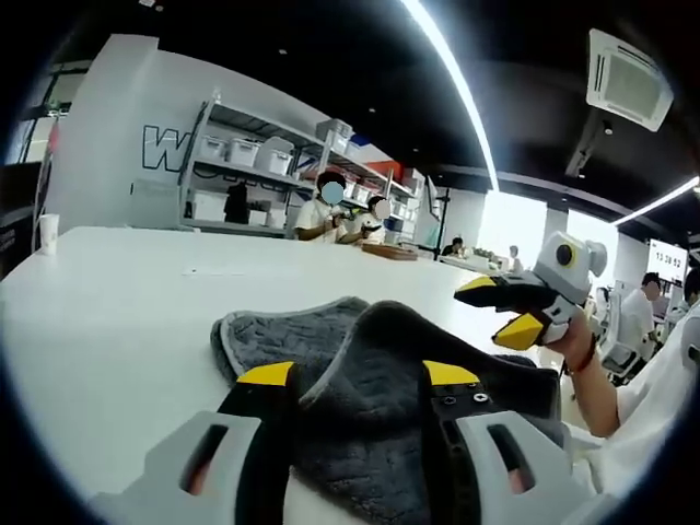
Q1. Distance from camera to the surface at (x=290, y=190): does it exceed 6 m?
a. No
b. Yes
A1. a.

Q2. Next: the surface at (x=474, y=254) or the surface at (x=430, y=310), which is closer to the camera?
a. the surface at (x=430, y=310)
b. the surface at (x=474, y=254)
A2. a.

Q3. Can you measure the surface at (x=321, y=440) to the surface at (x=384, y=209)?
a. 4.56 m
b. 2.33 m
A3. b.

